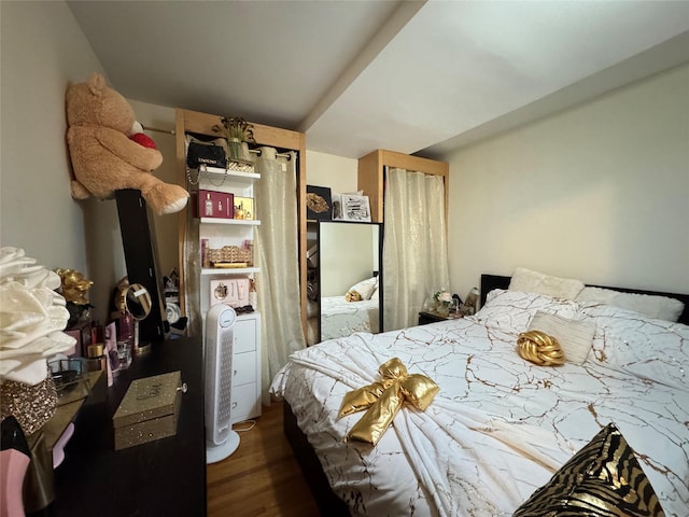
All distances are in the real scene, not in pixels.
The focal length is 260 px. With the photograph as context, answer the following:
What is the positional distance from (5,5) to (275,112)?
1602 millimetres

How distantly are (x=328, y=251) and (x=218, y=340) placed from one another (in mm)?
1416

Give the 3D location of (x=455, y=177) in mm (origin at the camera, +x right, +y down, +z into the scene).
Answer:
(1369, -999, 3207)

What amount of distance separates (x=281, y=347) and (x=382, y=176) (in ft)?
6.77

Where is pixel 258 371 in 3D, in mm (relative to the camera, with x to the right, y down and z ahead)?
(-683, 897, 2082)

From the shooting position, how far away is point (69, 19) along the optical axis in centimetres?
124

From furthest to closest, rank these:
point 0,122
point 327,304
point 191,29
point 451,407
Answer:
point 327,304 > point 191,29 > point 451,407 > point 0,122

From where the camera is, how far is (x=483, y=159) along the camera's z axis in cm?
289

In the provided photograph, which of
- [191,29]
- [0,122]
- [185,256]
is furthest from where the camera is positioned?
[185,256]

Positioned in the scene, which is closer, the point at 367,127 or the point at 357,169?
the point at 367,127

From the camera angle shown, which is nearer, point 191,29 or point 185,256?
point 191,29

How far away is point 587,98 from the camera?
81.7 inches

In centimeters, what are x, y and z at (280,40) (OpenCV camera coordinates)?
(-36, -122, 146)

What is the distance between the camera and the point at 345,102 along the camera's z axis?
1.89 m

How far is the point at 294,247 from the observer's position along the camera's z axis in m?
2.44

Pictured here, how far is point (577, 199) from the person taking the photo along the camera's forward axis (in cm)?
218

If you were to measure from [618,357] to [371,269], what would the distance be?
6.55ft

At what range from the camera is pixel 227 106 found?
2131mm

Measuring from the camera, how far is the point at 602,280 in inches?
80.8

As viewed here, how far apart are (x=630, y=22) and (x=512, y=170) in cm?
147

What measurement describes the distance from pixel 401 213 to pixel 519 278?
4.37ft

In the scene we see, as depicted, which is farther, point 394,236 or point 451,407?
point 394,236

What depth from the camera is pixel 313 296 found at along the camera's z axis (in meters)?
2.69
